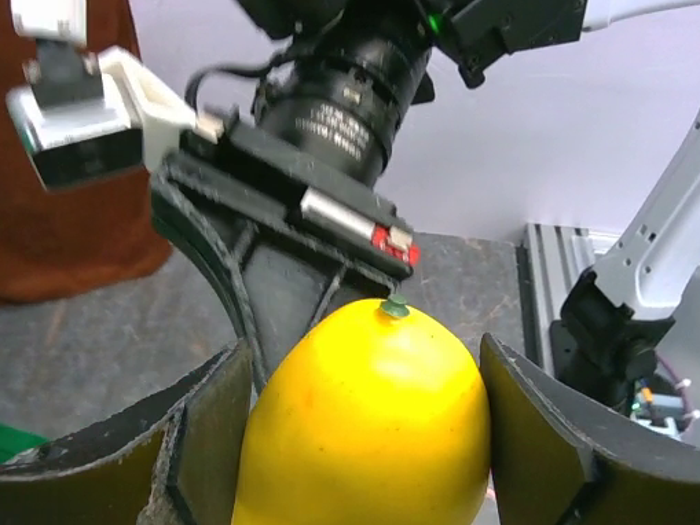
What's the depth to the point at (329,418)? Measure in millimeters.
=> 115 mm
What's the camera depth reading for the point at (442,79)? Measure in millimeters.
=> 674 mm
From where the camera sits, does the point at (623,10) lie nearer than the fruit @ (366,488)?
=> No
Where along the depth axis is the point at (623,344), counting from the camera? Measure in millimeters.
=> 453 mm
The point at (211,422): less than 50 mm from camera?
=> No
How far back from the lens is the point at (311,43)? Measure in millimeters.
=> 233 mm
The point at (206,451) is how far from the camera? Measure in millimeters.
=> 105 mm
